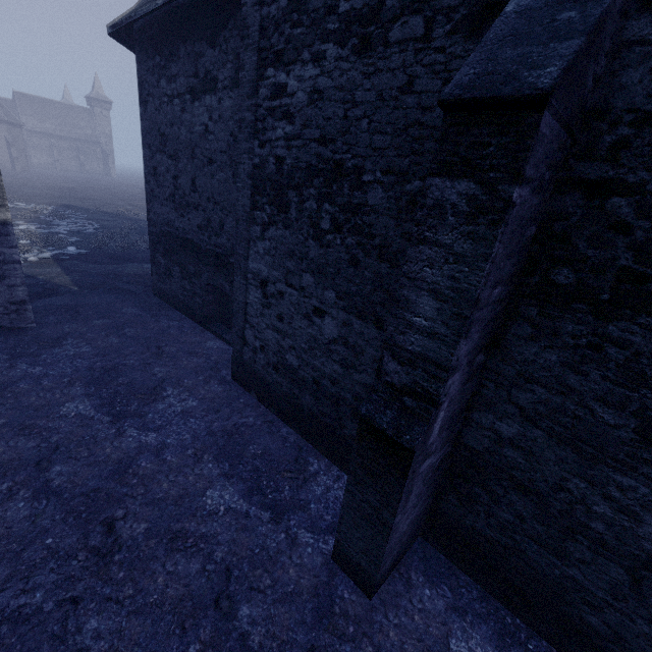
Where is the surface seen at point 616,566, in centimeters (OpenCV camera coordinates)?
(261, 216, 292)

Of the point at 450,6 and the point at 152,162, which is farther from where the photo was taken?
the point at 152,162

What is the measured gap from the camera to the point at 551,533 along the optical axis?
10.6 feet

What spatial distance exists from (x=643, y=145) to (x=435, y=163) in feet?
4.79

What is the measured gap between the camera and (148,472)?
4.75 meters

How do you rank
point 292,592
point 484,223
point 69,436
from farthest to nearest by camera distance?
1. point 69,436
2. point 292,592
3. point 484,223

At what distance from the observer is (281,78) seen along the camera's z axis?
14.8 feet

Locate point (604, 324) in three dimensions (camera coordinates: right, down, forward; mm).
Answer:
(2267, -12, 2652)

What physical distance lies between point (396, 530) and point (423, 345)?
6.61 feet

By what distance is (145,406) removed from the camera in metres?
6.01

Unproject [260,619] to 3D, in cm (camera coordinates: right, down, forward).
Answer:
(-67, 301, 333)

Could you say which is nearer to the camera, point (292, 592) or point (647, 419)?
point (647, 419)

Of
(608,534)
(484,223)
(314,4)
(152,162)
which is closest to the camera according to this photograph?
(484,223)

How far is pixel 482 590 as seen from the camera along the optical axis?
12.7 feet

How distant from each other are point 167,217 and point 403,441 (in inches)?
365

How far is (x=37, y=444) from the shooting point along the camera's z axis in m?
4.93

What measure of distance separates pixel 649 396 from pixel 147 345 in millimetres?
8840

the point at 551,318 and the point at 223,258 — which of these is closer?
the point at 551,318

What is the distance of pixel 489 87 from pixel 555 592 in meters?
4.60

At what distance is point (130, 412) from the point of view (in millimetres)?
5836

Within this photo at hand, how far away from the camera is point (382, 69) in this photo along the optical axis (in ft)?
11.5

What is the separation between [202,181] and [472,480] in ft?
26.1

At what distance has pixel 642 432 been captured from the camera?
2.62 m
